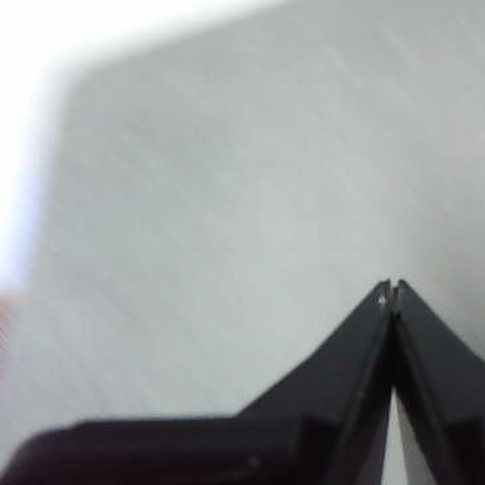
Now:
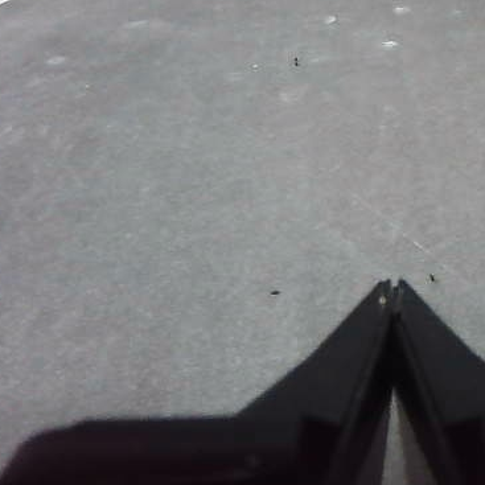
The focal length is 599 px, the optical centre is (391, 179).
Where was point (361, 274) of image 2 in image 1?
hidden
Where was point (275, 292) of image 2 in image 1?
hidden
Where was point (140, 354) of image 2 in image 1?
hidden
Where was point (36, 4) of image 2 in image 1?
[104, 85]
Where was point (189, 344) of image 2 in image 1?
hidden
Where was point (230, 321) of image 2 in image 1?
hidden
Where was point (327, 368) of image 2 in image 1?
on the gripper
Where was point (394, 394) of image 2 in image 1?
on the gripper
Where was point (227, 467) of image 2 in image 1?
on the gripper
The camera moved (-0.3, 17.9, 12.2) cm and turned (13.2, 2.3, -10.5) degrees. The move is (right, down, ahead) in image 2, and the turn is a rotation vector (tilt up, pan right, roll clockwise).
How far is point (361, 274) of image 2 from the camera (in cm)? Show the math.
Same point in image 1: hidden, so can't triangulate
Estimated depth: about 28.4 cm
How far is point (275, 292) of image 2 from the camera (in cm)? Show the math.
Same point in image 1: hidden, so can't triangulate
Estimated depth: about 28.0 cm
